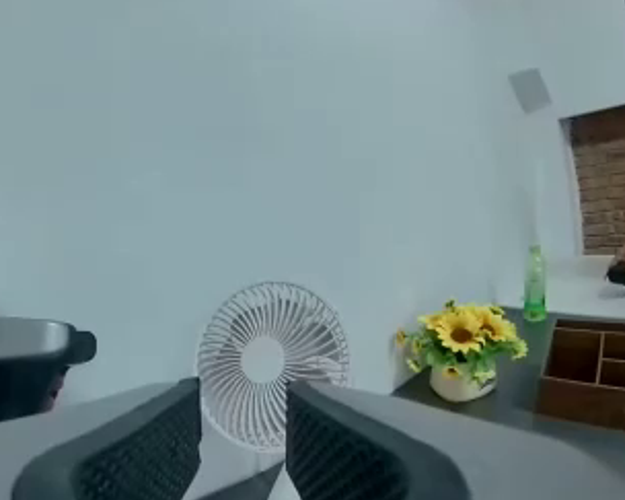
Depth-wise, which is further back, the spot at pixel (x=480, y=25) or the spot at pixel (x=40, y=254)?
the spot at pixel (x=480, y=25)

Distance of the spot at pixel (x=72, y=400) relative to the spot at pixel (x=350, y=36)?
0.853 m

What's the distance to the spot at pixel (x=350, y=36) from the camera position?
0.646 m

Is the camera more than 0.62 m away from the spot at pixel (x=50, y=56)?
no

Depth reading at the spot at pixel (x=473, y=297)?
0.989 m

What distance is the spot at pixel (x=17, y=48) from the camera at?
0.228 m

